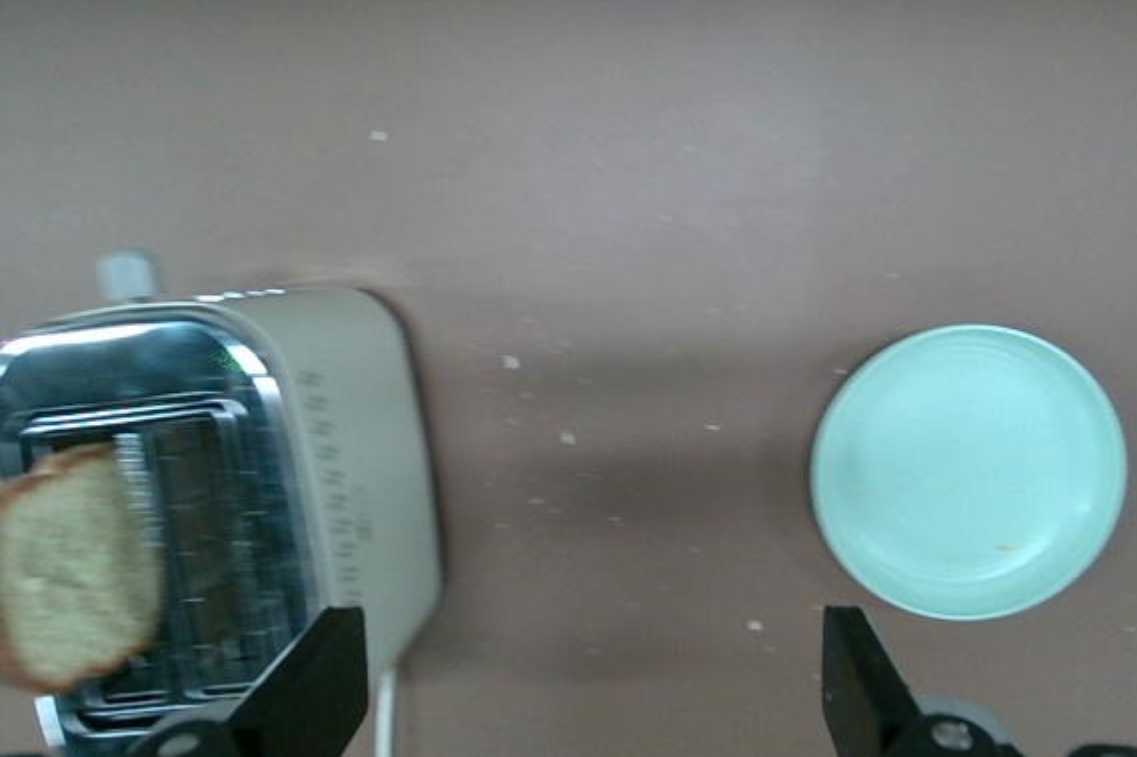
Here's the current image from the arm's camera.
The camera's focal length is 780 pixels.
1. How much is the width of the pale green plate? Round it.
Roughly 20 centimetres.
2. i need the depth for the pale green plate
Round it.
Roughly 52 centimetres.
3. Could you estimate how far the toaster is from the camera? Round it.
Roughly 44 centimetres.
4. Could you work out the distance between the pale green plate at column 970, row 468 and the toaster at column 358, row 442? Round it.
Roughly 39 centimetres.
